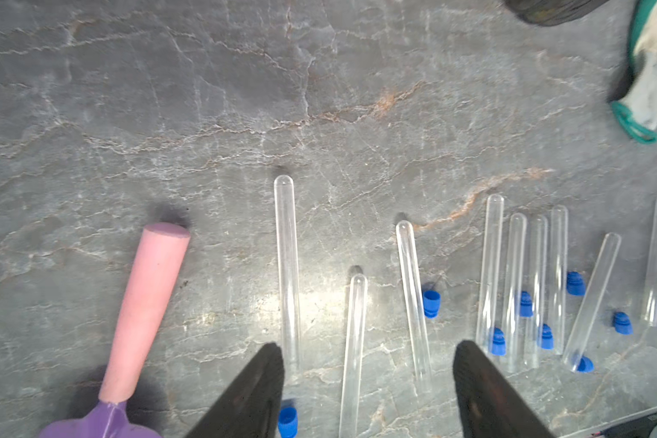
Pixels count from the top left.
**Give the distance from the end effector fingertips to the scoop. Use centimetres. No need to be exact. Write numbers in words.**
nineteen centimetres

